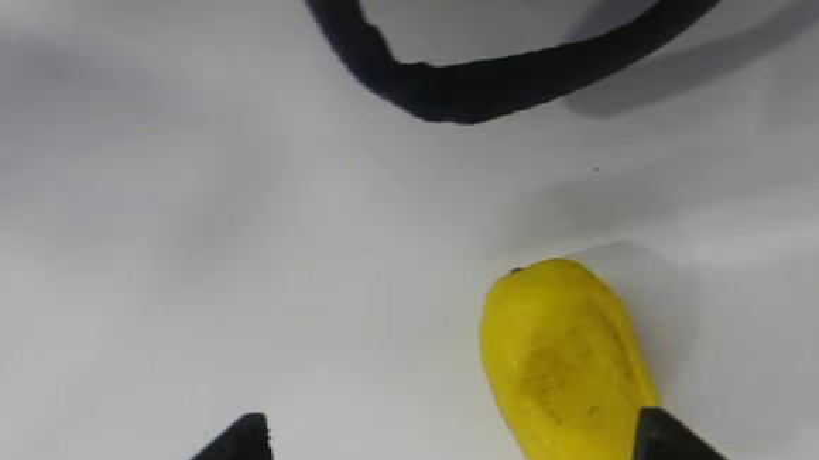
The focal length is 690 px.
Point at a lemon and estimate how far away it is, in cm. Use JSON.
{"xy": [569, 377], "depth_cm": 18.4}
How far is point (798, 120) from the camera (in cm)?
22.9
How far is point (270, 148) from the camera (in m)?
0.250
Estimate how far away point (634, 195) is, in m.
0.233
